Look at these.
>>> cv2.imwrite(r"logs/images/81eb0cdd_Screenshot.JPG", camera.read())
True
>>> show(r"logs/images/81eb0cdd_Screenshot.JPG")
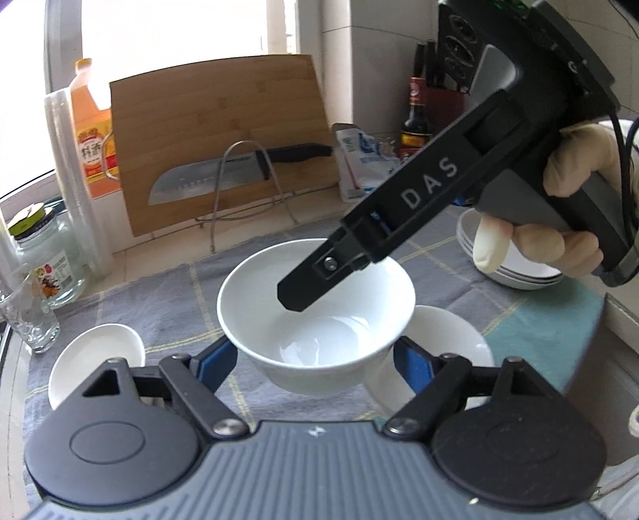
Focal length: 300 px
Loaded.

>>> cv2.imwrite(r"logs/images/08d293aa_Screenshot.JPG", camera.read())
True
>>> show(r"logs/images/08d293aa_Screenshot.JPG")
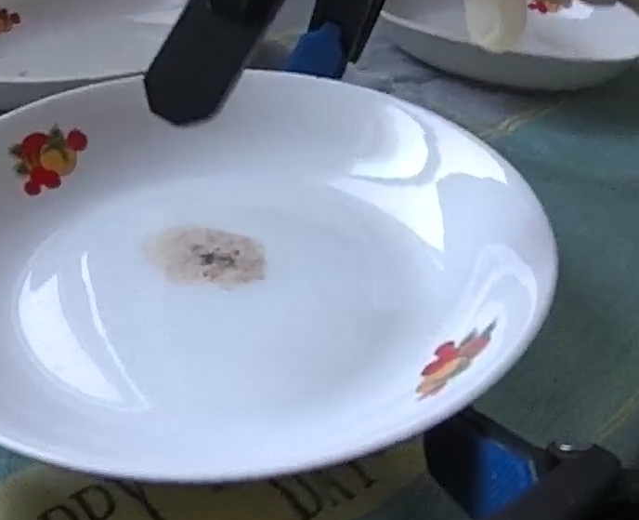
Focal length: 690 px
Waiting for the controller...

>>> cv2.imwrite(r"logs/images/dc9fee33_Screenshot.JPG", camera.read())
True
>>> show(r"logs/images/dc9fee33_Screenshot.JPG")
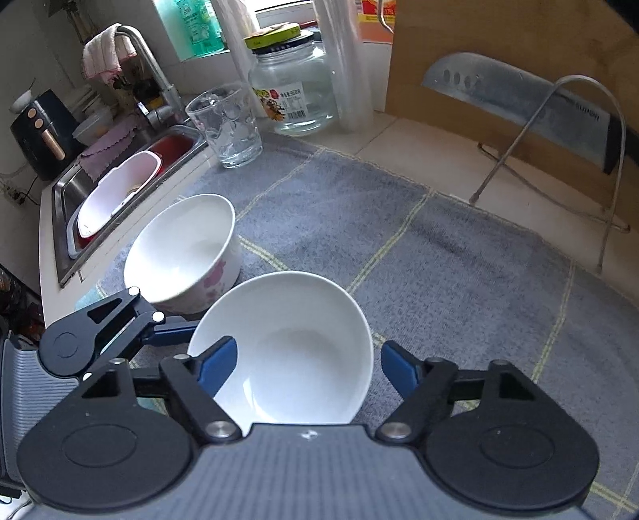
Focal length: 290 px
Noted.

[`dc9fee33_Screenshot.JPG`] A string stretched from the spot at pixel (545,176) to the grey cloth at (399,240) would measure 20.7 centimetres.
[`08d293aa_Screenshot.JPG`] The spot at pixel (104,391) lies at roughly 15.2 centimetres from the camera.
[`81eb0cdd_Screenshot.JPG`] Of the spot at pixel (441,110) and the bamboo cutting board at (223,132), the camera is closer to the bamboo cutting board at (223,132).
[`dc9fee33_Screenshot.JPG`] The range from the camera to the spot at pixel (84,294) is 32.0 centimetres.
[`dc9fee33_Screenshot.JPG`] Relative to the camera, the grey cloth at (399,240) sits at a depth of 24.4 centimetres.
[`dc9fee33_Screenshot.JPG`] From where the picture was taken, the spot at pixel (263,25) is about 49.0 centimetres away.
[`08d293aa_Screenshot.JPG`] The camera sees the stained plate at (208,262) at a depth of 19.5 centimetres.
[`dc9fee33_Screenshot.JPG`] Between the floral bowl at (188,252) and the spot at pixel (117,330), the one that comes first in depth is the spot at pixel (117,330).
